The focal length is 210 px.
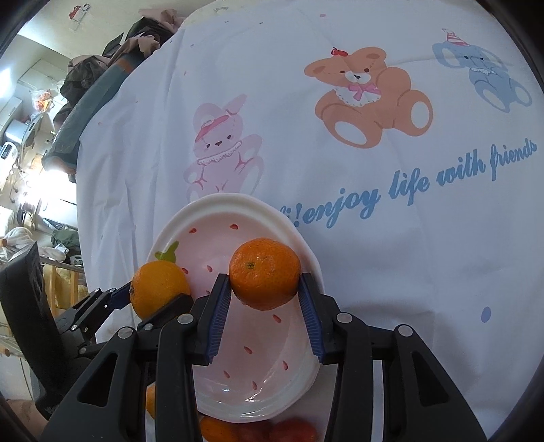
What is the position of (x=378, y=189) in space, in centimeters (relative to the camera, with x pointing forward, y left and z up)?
(12.4, -7.7, 2.4)

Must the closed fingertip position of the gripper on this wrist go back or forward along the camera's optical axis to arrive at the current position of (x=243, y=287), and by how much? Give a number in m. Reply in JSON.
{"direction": "back", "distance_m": 0.024}

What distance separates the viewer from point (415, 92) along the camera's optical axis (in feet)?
0.38

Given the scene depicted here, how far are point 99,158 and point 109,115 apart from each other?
0.412ft

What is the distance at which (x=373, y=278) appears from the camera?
0.11m

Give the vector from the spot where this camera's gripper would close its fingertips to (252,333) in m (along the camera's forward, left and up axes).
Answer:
(0.025, 0.010, -0.051)

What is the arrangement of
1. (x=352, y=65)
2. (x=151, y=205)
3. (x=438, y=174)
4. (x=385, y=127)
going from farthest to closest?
(x=151, y=205)
(x=352, y=65)
(x=385, y=127)
(x=438, y=174)

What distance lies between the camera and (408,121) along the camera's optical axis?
0.12m

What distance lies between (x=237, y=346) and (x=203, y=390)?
60mm

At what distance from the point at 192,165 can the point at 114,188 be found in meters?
0.21

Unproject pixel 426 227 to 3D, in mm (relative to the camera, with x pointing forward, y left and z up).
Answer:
(102, -101, -1)

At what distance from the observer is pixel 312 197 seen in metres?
0.15

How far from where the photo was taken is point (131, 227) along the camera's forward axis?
262 millimetres

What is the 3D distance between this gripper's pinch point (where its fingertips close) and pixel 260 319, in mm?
45

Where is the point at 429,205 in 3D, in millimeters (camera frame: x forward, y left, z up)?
(103, -106, 13)

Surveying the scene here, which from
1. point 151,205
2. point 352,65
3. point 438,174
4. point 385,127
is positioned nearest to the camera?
point 438,174

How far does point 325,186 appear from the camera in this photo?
0.475 feet

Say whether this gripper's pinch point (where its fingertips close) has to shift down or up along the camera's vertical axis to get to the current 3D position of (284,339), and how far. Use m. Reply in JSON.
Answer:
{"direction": "down", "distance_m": 0.047}

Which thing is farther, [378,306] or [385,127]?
[385,127]

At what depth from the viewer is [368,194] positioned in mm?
127

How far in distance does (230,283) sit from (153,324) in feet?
0.23

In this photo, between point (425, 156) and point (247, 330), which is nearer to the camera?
point (425, 156)

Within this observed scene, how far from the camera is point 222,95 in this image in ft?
0.78

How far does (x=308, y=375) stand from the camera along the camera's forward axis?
0.335 feet

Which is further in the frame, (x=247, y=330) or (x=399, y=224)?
(x=247, y=330)

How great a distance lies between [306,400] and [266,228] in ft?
0.44

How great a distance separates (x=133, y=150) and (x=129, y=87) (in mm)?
275
